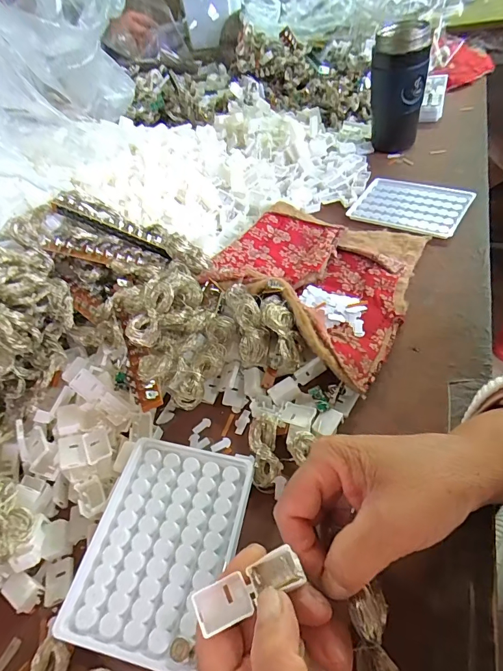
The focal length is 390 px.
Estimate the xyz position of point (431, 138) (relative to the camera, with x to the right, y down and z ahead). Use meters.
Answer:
(0.277, -0.304, 0.598)

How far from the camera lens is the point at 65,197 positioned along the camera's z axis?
0.388 metres

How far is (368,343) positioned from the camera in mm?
356

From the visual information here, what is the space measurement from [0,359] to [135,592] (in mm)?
181

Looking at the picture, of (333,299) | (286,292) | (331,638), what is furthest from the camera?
(333,299)

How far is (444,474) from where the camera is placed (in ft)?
0.631

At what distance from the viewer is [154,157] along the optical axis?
0.550m

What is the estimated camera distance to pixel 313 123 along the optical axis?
61.3cm

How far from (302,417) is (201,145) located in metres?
0.476

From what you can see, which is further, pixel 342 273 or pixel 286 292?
pixel 342 273

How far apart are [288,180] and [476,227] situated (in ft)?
0.835

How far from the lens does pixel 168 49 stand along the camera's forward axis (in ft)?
3.294

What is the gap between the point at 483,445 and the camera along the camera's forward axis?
0.209m

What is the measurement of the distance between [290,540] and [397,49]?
0.593 metres

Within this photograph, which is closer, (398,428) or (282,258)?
(398,428)

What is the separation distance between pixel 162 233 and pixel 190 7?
933 millimetres

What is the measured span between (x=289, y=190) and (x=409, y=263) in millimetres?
206

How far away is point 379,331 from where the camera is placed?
365 millimetres

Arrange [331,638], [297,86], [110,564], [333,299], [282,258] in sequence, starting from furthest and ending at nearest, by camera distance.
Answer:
[297,86], [282,258], [333,299], [110,564], [331,638]

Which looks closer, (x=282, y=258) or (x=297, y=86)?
(x=282, y=258)

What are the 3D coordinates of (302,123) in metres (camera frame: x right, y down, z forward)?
(0.081, -0.335, 0.614)

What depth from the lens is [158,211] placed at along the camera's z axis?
493 millimetres

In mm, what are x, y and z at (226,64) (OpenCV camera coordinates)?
(-62, -668, 957)
